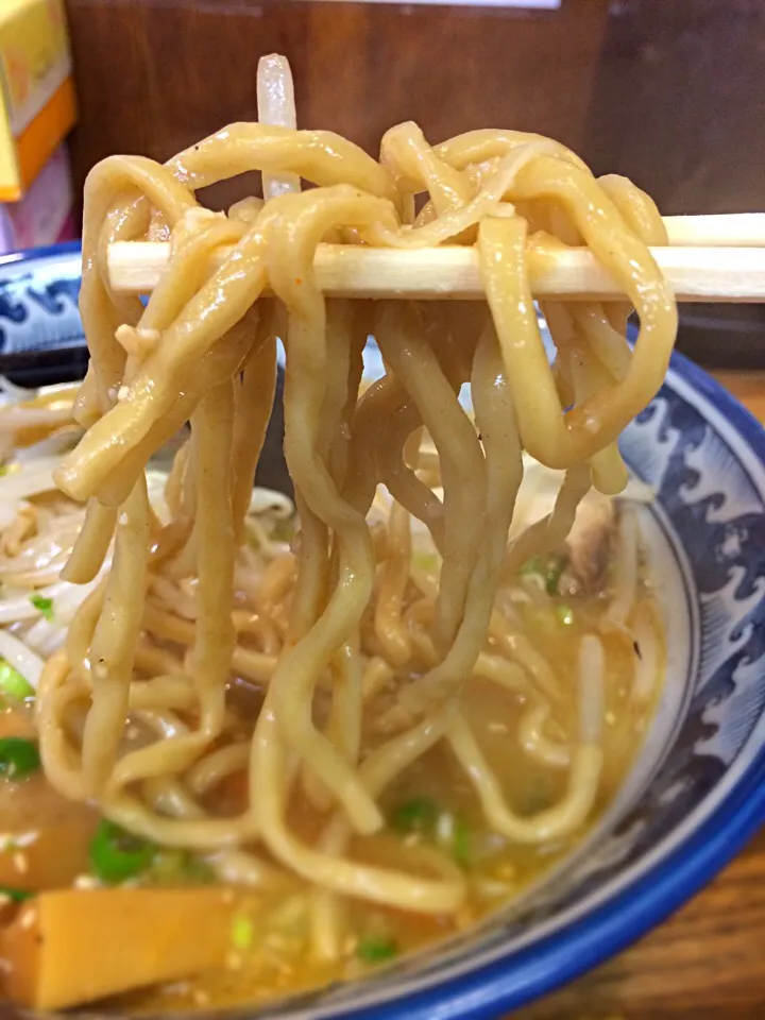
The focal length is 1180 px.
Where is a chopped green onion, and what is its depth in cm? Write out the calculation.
Pixel: (119, 853)
Opposite edges: (90, 843), (150, 865)
Span in pixels = √((150 − 90)² + (865 − 843)²) = 64 px
Real span ≈ 1.1 cm
Depth = focal length × real span / span in pixels = 1180 × 1.1 / 64 = 20.3 cm
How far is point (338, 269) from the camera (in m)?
0.166
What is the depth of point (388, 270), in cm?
16.5
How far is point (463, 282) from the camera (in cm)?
16.5
